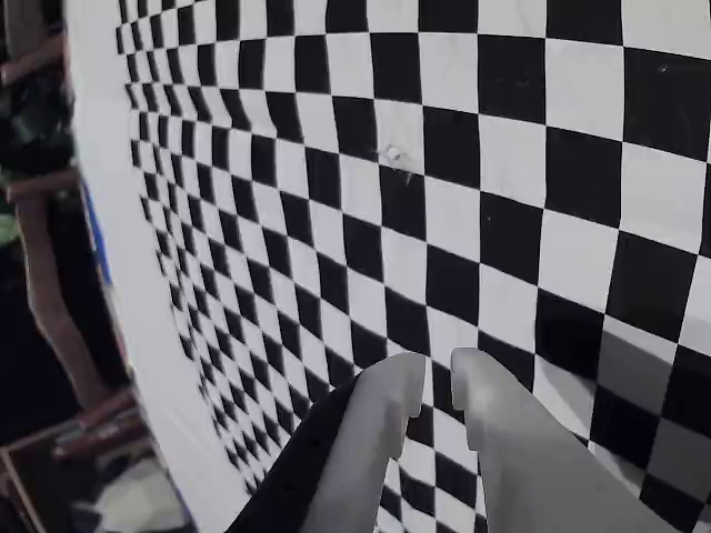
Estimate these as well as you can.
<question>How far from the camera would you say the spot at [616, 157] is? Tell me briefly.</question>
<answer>It's about 4.8 in away.</answer>
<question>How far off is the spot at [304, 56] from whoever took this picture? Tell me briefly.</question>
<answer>It's 7.5 in away.</answer>
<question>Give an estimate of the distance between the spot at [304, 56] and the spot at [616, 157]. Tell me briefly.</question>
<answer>Approximately 4.5 in.</answer>
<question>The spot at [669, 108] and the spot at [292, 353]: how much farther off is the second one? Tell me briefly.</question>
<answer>It's 6.4 in deeper.</answer>
